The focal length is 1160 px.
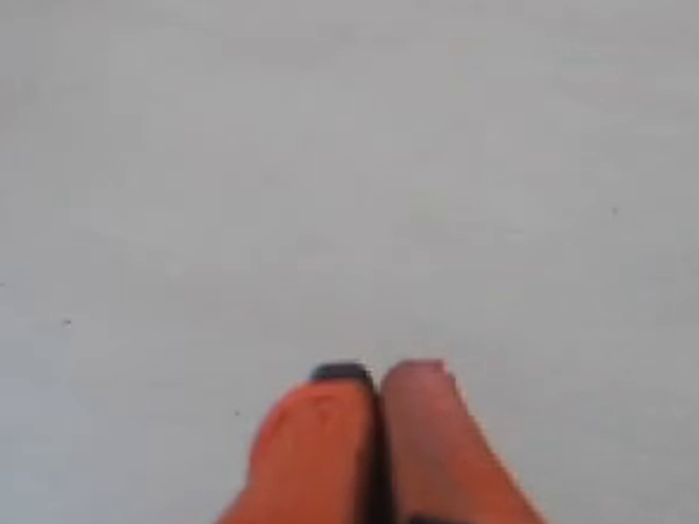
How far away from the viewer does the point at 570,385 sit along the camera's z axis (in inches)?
15.27

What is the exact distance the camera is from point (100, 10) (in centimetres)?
44.5

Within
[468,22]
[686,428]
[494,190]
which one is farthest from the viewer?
[468,22]

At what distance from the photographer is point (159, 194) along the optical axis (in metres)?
0.41

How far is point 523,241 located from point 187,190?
4.73 inches

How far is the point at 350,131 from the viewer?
1.399 ft

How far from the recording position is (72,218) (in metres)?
0.41

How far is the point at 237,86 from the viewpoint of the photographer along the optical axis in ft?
1.42

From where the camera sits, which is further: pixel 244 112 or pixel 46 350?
pixel 244 112

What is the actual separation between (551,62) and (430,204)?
0.261ft

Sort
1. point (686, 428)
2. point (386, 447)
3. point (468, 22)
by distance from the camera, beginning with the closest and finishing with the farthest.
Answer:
point (386, 447) < point (686, 428) < point (468, 22)

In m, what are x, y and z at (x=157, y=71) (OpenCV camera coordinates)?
(-0.073, -0.072, 0.435)

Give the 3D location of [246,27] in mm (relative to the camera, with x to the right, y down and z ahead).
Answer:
(-40, -91, 444)

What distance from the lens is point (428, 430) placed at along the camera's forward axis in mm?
101

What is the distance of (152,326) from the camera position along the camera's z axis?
0.39 metres

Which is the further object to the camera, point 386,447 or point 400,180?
point 400,180

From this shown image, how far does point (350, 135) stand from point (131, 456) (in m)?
0.14

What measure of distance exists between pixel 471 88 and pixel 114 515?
19.7cm

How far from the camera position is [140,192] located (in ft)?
1.35

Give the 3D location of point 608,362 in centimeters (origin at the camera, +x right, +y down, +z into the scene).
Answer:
(8.6, 3.3, 39.1)

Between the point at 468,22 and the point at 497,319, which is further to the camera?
the point at 468,22

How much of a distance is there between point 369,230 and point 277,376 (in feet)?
0.20

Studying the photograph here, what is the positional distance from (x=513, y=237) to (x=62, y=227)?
157 mm
